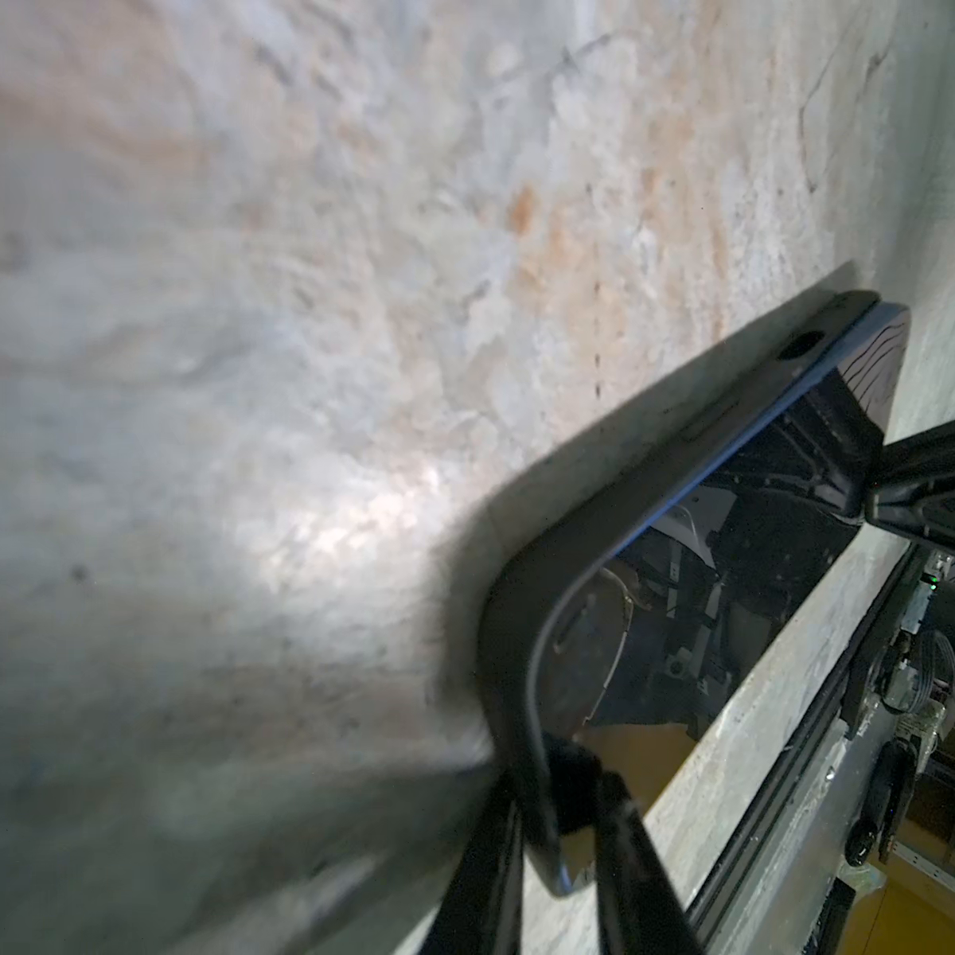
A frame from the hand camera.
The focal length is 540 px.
Question: Distance the end effector must still advance to draw level with the phone at <637, 611>? Tell me briefly.
Answer: Around 9 mm forward.

Question: Up or down in my own frame, to aim at the phone at <637, 611>? Answer in a sentence.
Answer: It has to go up to point at the phone at <637, 611>.

Question: how far left or right do the fingers have to go to be in line with the phone at <637, 611>
Tell me briefly.
Answer: From here, 14 mm right.

